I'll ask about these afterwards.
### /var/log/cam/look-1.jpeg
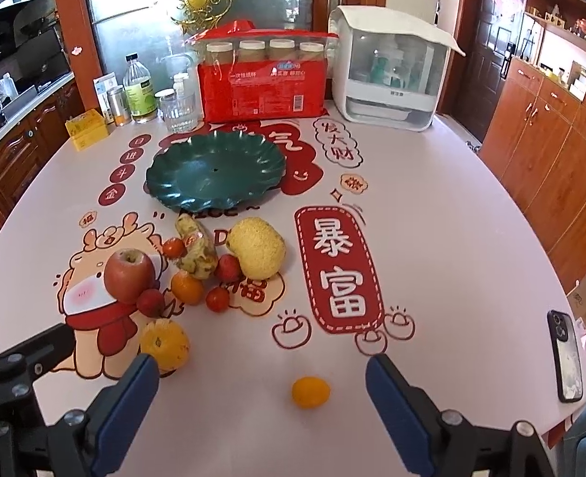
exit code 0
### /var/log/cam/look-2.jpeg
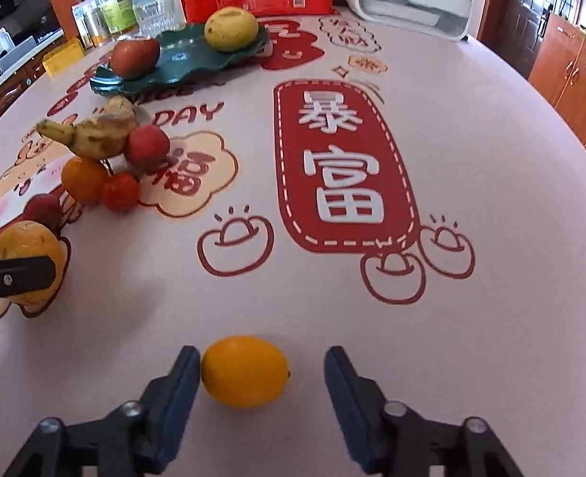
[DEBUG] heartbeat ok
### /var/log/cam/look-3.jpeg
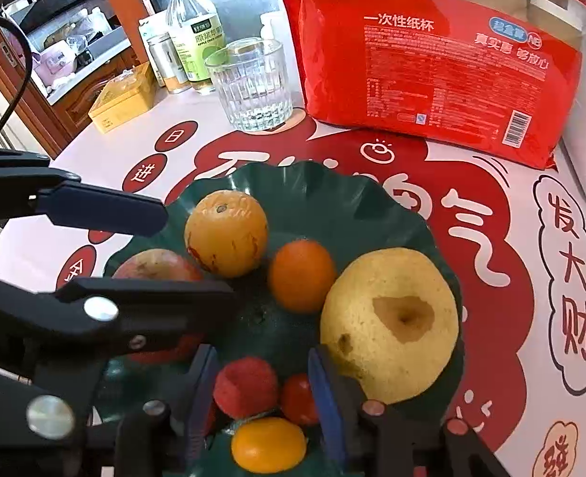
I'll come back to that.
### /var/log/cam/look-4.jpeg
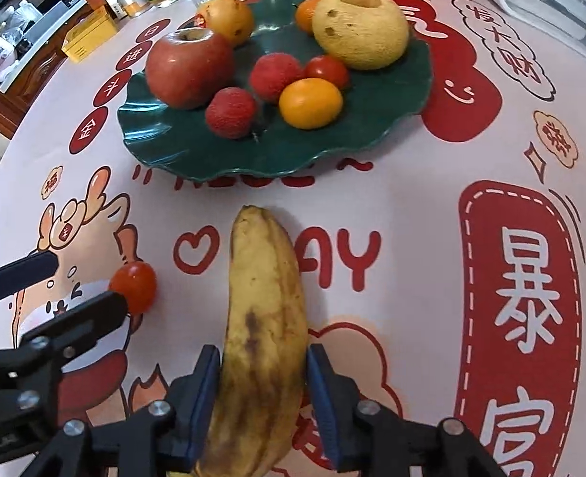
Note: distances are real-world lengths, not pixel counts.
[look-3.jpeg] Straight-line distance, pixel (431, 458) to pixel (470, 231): 18.4 cm.
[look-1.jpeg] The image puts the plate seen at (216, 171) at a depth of 48.8 cm.
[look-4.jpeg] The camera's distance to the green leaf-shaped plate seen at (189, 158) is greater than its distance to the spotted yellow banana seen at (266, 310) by 5.4 cm.
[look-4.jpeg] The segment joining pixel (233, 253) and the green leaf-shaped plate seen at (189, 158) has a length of 7.4 cm.
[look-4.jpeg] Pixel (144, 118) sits 19.0 cm from the camera.
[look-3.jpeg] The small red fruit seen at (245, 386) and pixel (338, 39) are 25.5 cm apart.
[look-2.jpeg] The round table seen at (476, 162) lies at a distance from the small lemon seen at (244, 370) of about 24.6 cm.
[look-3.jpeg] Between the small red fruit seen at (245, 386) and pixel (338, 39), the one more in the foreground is the small red fruit seen at (245, 386).
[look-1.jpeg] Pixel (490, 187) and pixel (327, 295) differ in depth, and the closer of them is pixel (327, 295).
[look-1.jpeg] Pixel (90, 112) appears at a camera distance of 65.1 cm.
